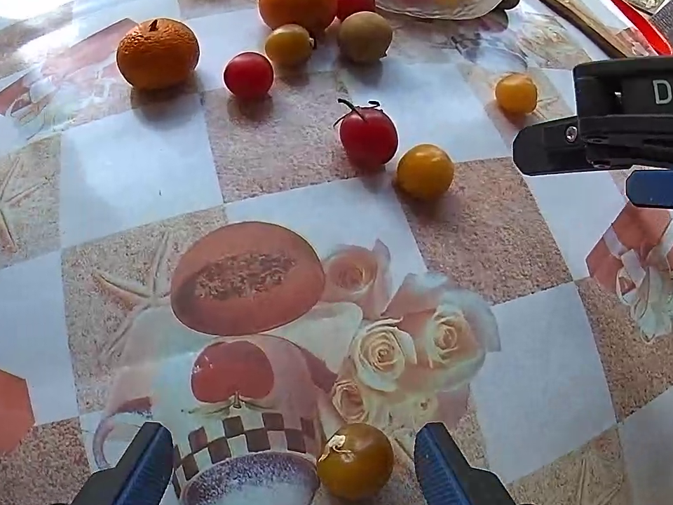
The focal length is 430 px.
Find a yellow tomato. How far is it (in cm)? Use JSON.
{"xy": [355, 462], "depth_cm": 11.4}
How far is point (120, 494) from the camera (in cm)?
8.0
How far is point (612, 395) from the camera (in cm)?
14.2
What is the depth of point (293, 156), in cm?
16.4
